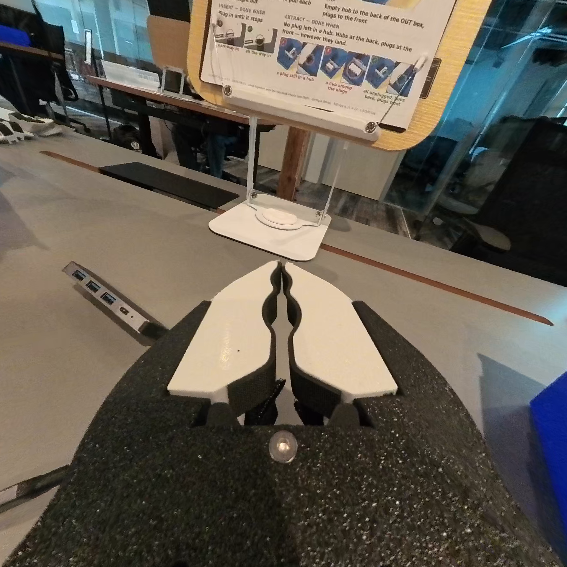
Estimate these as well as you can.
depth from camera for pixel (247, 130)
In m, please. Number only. 2.157
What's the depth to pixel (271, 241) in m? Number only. 0.353
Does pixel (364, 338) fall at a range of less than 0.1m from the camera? Yep.
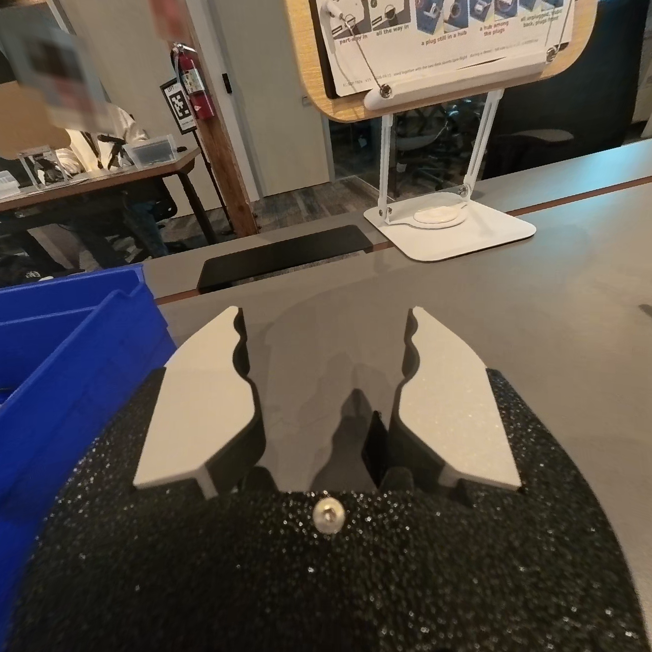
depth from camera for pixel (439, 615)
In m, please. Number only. 0.039
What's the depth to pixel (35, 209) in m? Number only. 1.413
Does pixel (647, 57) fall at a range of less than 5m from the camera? Yep.
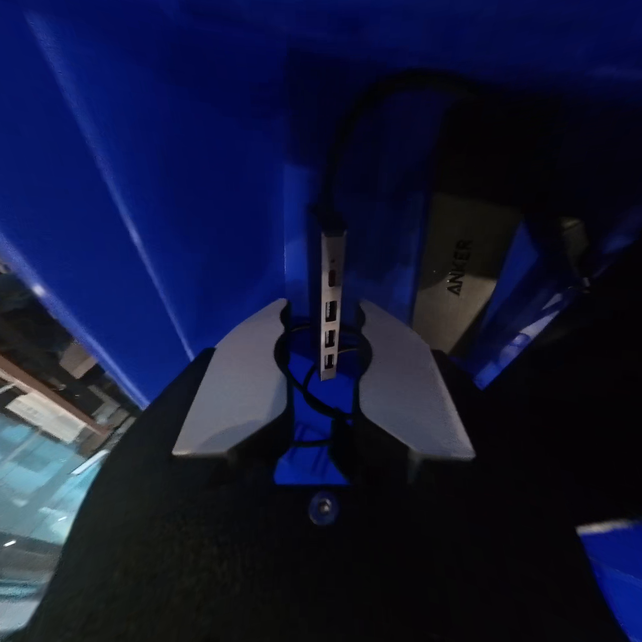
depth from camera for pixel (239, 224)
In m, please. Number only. 0.113
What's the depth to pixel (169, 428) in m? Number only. 0.067
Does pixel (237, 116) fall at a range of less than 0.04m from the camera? Nope.
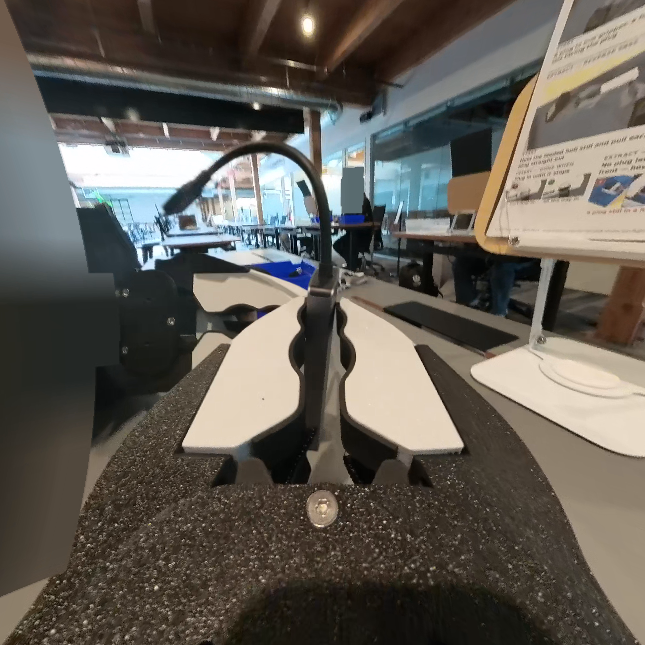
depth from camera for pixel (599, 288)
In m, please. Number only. 2.909
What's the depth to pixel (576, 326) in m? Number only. 2.145
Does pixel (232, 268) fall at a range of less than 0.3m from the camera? Yep.
